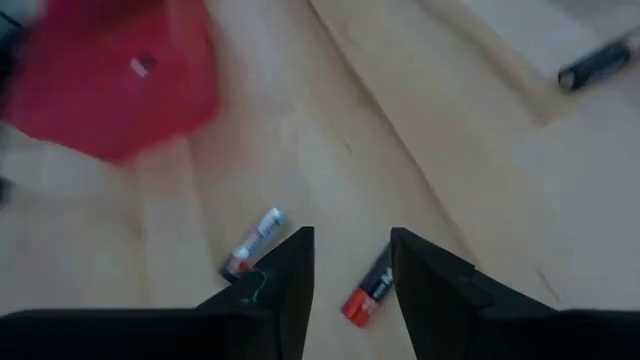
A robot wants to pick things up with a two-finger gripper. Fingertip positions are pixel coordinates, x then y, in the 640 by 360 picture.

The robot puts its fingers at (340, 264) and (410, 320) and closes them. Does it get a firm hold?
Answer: Yes

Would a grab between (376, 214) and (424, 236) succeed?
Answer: No

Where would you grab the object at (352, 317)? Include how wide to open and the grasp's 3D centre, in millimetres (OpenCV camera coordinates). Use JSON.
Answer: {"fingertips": [[346, 270], [402, 314]], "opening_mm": 36, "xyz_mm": [26, 57, 168]}

